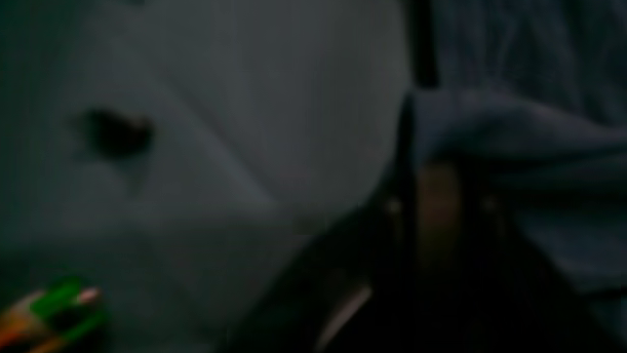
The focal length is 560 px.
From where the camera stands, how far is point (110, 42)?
0.516 feet

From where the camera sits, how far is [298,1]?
0.520 feet

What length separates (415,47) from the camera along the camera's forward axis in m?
0.154

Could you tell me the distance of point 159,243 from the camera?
14.4 cm

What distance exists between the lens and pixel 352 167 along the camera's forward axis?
0.147 m

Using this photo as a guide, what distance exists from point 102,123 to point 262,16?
1.88 inches

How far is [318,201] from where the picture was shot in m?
0.145

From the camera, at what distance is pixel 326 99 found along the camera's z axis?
15.1 centimetres

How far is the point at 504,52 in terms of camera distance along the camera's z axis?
0.150 m

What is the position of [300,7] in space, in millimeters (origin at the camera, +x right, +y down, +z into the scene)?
(-2, -44, 158)

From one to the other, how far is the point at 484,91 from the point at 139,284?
0.099m

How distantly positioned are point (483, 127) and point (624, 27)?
57 millimetres

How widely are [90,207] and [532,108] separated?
11.2 cm

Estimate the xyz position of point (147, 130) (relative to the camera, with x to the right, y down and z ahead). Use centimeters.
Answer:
(-3.9, -1.0, 15.1)

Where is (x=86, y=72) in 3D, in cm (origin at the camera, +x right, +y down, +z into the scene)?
(-5.3, -2.4, 15.5)

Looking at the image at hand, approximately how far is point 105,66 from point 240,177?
0.043 metres

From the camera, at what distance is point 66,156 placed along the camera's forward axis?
0.494ft

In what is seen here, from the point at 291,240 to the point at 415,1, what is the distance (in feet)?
0.240
